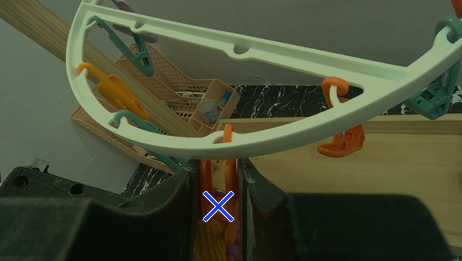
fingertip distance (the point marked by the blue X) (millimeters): 28
